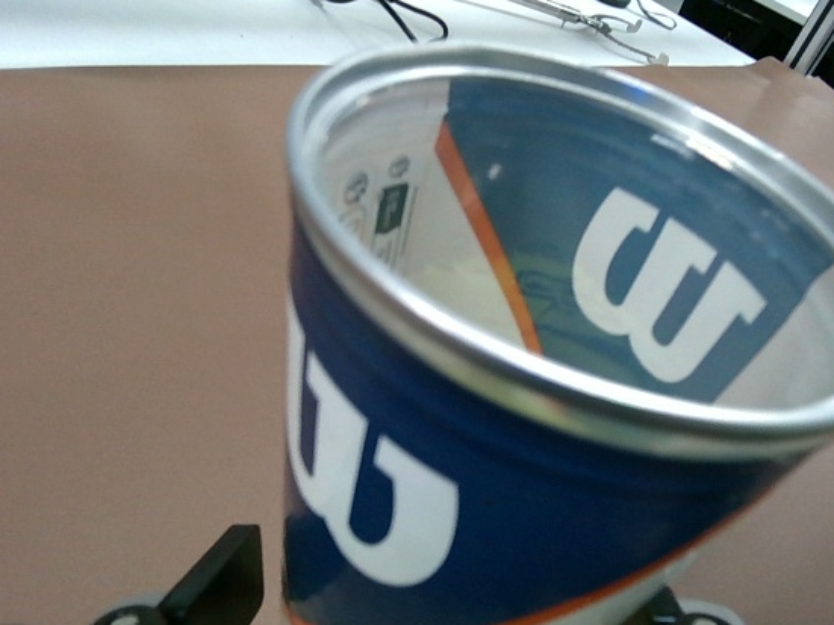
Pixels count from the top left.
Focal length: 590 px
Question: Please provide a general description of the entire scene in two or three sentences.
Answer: An open, see-through cylindrical container with blue, white and orange graphics stands in the foreground, with black gripper parts visible along the lower edge. Beneath it is a plain brown surface. In the background, there is a white surface with dark cables and a metallic object on it.

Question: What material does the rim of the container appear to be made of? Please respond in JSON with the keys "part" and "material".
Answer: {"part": "rim", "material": "metal"}

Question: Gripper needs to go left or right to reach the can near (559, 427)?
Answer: Should be right.

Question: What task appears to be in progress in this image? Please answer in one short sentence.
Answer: The gripper appears to be approaching or grasping a cylindrical container.

